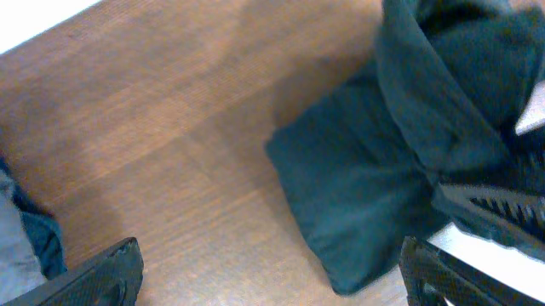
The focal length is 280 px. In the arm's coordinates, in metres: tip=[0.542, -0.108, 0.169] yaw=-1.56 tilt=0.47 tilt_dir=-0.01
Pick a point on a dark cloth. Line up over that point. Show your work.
Dark cloth: at (43, 229)
Where the gripper would land: (270, 189)
Offset right in the picture ~ -0.206 m
Offset up in the picture ~ -0.037 m
Picture right, in the arm's axes = (cos(yaw), sin(yaw)) = (cos(-1.56), sin(-1.56)) = (0.011, -1.000)
Picture up, in the arm's axes = (-sin(yaw), cos(yaw)) = (1.000, 0.011)
Move = offset right * picture right + offset up * picture up = -0.206 * (0.011, -1.000) + (-0.037) * (1.000, 0.011) = (-0.039, 0.206) m
Target = tip + move = (0.542, -0.108) + (-0.039, 0.206) = (0.503, 0.098) m
Distance to move = sqrt((-0.039)**2 + 0.206**2) = 0.210 m
Lined up before the move (within 0.02 m)? 0.210 >= 0.02, so no
